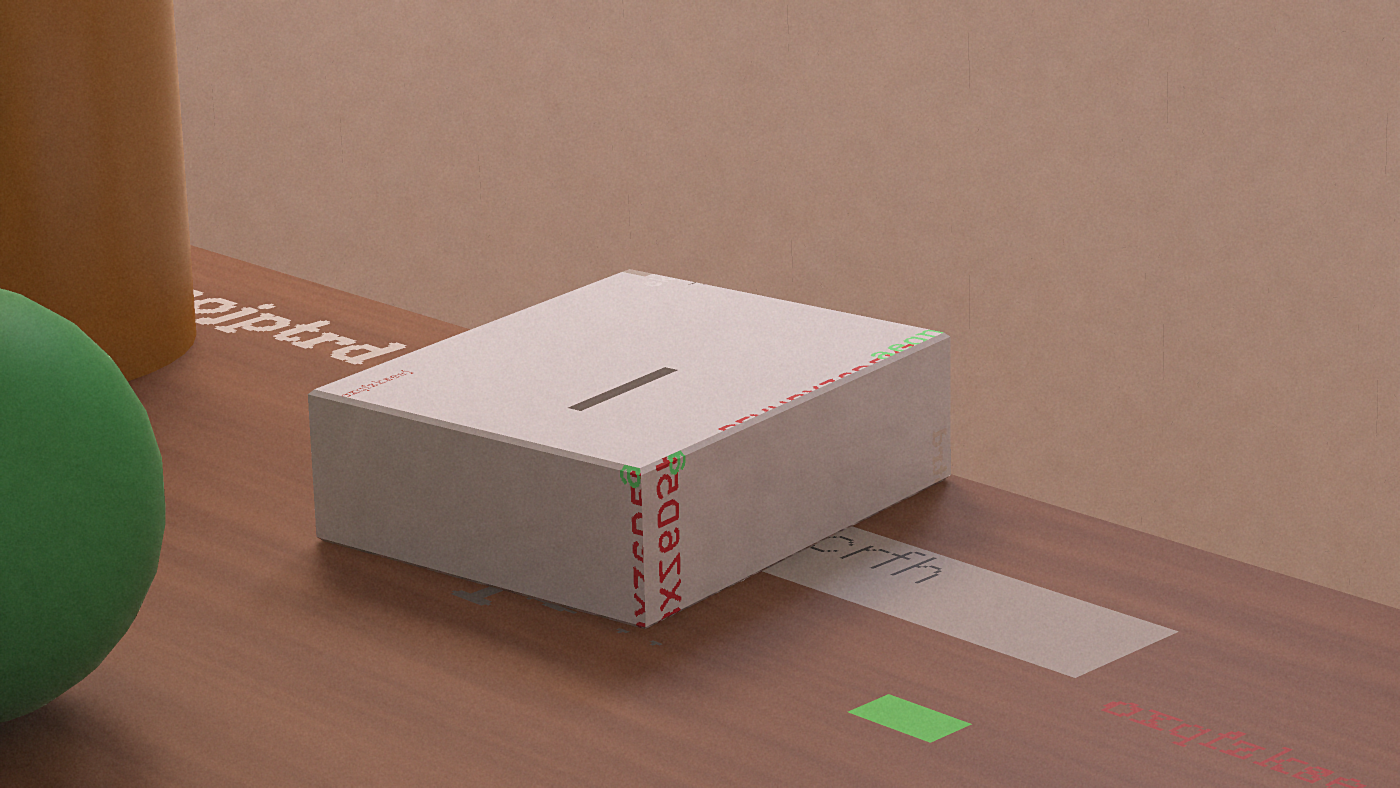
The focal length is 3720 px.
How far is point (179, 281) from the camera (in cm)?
72.2
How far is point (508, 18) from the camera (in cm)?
109.7
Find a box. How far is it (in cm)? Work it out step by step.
Position in the image: (631, 443)
Endpoints: (324, 385), (899, 501)
Size in the image = sqrt((899 - 324)^2 + (501 - 385)^2) = 587 px
Physical size: about 10.0 cm
Depth = focal length * physical size / size in the image = 3720 * 10.0 / 587 = 63.4 cm
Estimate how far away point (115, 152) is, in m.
0.70
